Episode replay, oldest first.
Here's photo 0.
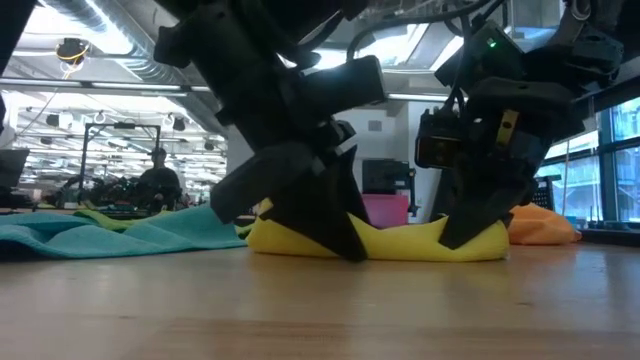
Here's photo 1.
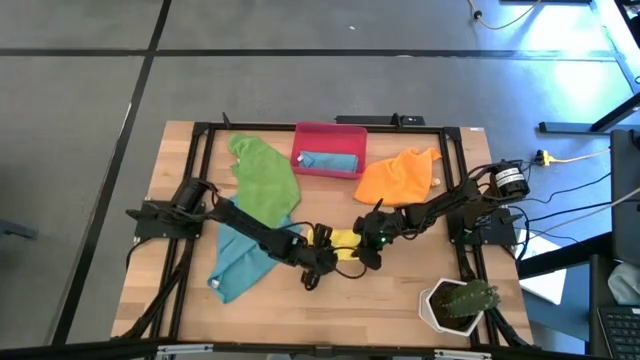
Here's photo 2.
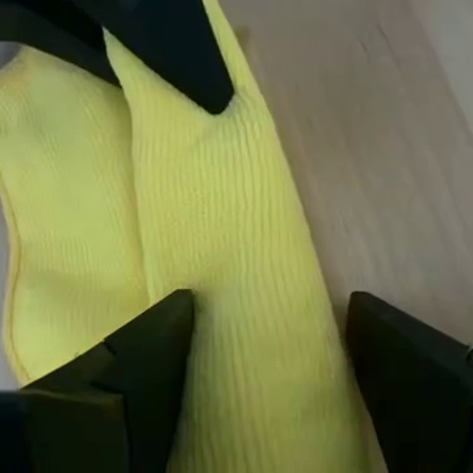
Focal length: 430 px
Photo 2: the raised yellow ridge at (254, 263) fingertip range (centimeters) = 2
